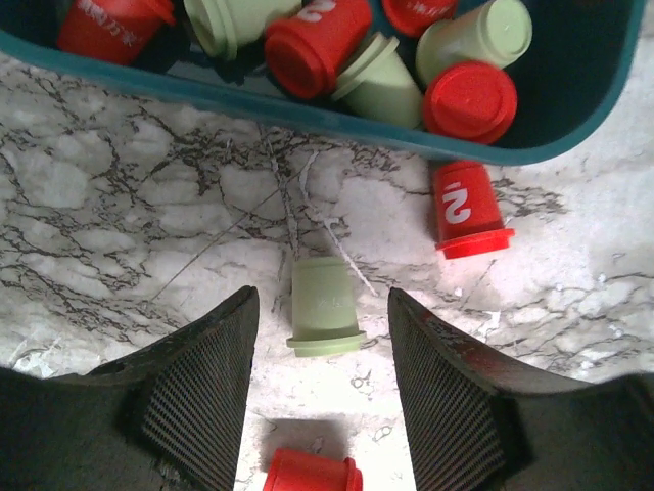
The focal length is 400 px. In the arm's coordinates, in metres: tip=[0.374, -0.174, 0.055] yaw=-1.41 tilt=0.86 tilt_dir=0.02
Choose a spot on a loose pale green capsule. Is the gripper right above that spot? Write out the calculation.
Loose pale green capsule: at (325, 317)
Where the gripper would land: (304, 288)
Offset right in the image: about 0.008 m
Offset up in the image: about -0.011 m
Image right, in the arm's axes = (cos(yaw), sin(yaw)) = (cos(-1.41), sin(-1.41)) = (0.160, -0.987)
Image up, in the arm's axes = (-sin(yaw), cos(yaw)) = (0.987, 0.160)
Move = offset right * image right + offset up * image up = 0.008 * (0.160, -0.987) + (-0.011) * (0.987, 0.160) = (-0.010, -0.010) m
Goal = tip + move = (0.374, -0.174) + (-0.010, -0.010) = (0.364, -0.184) m
Distance to move = sqrt((-0.010)^2 + (-0.010)^2) = 0.014 m
Lined up (within 0.02 m)? 0.014 < 0.02, so yes
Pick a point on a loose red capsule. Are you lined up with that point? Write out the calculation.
Loose red capsule: at (468, 210)
Where the gripper would land: (304, 288)
Offset right in the image: about 0.074 m
Offset up in the image: about 0.034 m
Image right, in the arm's axes = (cos(yaw), sin(yaw)) = (cos(-1.41), sin(-1.41)) = (0.160, -0.987)
Image up, in the arm's axes = (-sin(yaw), cos(yaw)) = (0.987, 0.160)
Move = offset right * image right + offset up * image up = 0.074 * (0.160, -0.987) + 0.034 * (0.987, 0.160) = (0.045, -0.068) m
Goal = tip + move = (0.374, -0.174) + (0.045, -0.068) = (0.419, -0.242) m
Distance to move = sqrt(0.045^2 + (-0.068)^2) = 0.082 m
Lined up (within 0.02 m)? 0.082 >= 0.02, so no
